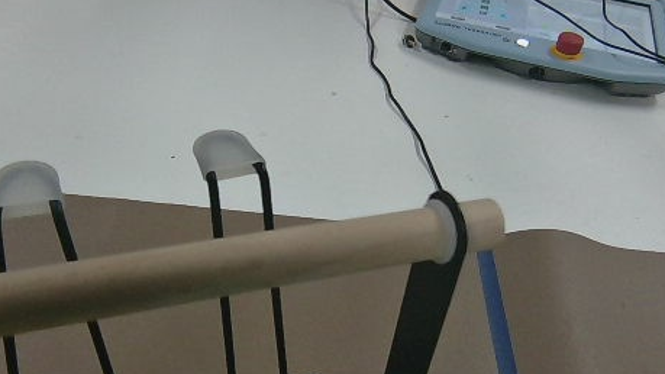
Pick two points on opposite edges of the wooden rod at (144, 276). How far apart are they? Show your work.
Physical size ≈ 1.4 cm
Edges: (140, 251), (150, 310)
Size in the image = √((150 − 140)² + (310 − 251)²) = 60 px
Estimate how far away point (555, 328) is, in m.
0.384
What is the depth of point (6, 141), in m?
0.625
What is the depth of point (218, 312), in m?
0.370
